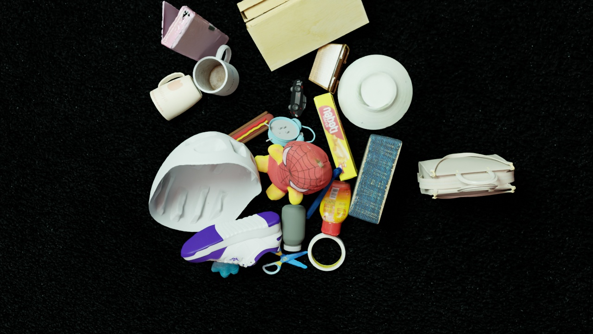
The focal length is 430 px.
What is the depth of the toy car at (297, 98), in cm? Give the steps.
Edges: (300, 78), (295, 117)
Real size ≈ 9.5 cm
Size in the image = √((300 - 295)² + (117 - 78)²) = 39 px
Depth = focal length × real size / size in the image = 430 × 9.5 / 39 = 104.7 cm
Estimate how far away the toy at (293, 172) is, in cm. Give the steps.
Edges: (258, 170), (332, 170)
Real size ≈ 17.1 cm
Size in the image = 332 - 258 = 74 px
Depth = focal length × real size / size in the image = 430 × 17.1 / 74 = 99.4 cm
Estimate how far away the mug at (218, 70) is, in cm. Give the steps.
Edges: (222, 44), (222, 96)
Real size ≈ 12.3 cm
Size in the image = 96 - 44 = 52 px
Depth = focal length × real size / size in the image = 430 × 12.3 / 52 = 101.7 cm
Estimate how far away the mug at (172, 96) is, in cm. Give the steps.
Edges: (155, 106), (193, 82)
Real size ≈ 11.3 cm
Size in the image = √((193 - 155)² + (106 - 82)²) = 45 px
Depth = focal length × real size / size in the image = 430 × 11.3 / 45 = 108.0 cm
